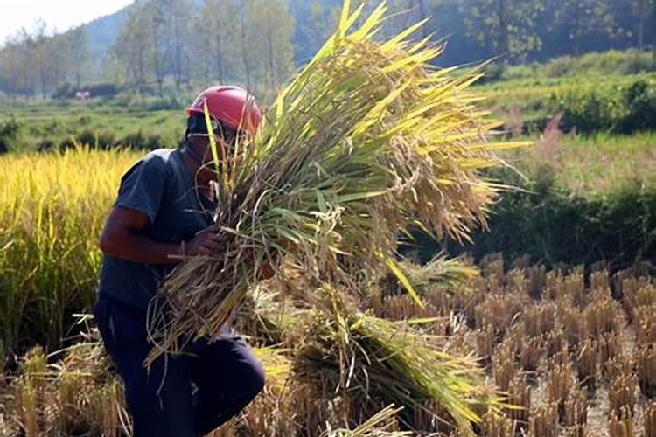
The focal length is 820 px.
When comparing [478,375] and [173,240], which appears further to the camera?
[478,375]

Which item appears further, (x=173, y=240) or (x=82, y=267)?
(x=82, y=267)

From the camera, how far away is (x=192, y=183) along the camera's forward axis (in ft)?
8.86

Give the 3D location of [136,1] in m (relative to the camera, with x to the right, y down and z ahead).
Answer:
(-14.43, -16.41, 61.75)

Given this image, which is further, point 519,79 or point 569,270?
point 519,79

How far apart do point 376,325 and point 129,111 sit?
107 feet

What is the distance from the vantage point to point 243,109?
8.84 feet

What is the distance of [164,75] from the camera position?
7600 centimetres

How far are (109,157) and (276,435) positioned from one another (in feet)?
13.3

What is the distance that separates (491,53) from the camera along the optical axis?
40.3 m

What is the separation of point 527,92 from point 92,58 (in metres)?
65.6

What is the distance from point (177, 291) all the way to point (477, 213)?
3.46ft

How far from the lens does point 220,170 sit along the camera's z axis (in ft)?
8.79

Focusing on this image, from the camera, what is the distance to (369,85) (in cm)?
265

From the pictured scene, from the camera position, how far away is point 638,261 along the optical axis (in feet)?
20.6

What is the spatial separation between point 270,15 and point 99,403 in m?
37.8

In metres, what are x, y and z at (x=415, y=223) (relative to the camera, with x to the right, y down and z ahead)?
(0.29, 0.02, 2.70)

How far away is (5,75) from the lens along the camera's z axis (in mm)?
66875

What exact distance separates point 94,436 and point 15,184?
6.76ft

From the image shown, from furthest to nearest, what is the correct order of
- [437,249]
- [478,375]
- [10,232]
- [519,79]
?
1. [519,79]
2. [437,249]
3. [10,232]
4. [478,375]

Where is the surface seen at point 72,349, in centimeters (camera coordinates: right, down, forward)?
(-124, 64, 398)

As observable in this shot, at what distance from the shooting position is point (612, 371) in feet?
13.1

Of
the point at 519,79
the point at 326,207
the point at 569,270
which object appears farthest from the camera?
the point at 519,79
